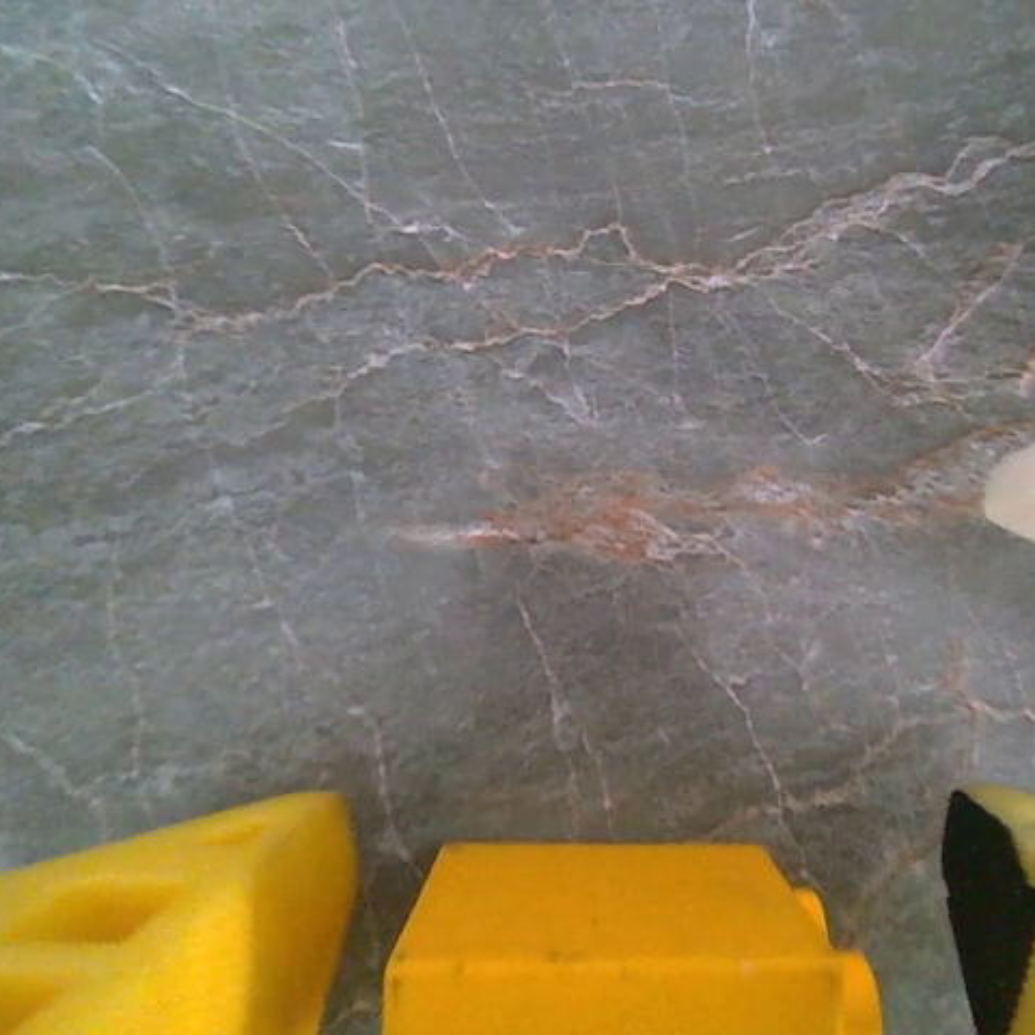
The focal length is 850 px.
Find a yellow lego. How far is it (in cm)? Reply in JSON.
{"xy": [561, 939], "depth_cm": 7.0}
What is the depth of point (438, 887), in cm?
8.2
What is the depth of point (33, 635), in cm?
9.8
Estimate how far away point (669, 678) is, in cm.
10.3
